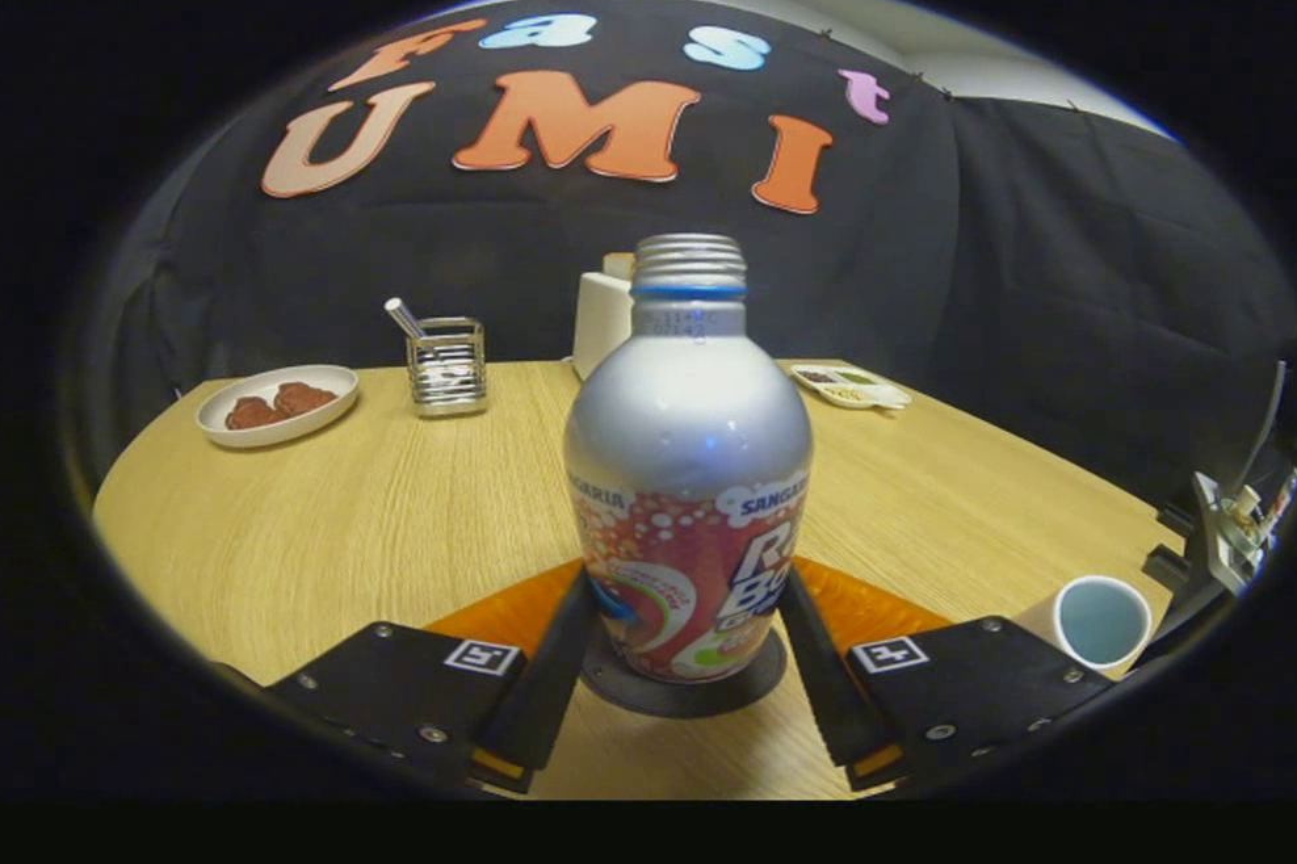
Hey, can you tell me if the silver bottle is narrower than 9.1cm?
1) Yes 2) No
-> 1
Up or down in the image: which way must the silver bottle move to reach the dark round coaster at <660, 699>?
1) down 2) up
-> 1
